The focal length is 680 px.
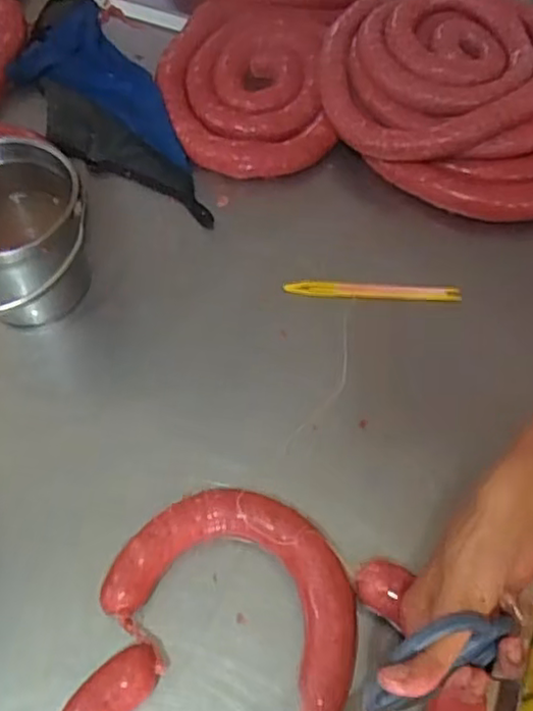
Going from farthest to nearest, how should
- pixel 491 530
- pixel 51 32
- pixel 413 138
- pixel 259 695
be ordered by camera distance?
pixel 51 32, pixel 413 138, pixel 259 695, pixel 491 530

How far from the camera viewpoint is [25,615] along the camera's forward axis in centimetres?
53.0

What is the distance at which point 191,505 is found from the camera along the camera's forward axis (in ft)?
1.822

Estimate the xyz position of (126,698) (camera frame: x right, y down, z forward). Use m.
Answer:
(-0.096, 0.234, 0.481)

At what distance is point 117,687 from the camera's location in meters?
0.483

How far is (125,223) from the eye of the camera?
2.376 ft

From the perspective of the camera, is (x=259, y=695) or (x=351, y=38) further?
(x=351, y=38)

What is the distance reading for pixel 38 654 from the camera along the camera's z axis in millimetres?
520

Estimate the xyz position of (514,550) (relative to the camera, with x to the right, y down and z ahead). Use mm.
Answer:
(147, 115, 411)

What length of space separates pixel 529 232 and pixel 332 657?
0.489 metres

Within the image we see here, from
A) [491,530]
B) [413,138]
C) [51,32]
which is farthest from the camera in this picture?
[51,32]

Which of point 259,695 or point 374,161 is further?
point 374,161

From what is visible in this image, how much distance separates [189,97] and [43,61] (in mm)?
188

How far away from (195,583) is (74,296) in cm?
30.1

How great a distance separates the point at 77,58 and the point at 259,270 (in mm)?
358

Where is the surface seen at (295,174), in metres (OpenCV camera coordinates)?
(0.033, -0.209, 0.771)

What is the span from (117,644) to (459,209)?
1.797 feet

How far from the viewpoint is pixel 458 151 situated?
2.406 feet

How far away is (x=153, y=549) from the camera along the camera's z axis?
54.0cm

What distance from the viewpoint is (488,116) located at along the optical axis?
2.414ft

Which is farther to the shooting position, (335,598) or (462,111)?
(462,111)

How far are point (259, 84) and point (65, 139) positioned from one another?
0.836ft

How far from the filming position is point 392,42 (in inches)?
30.61
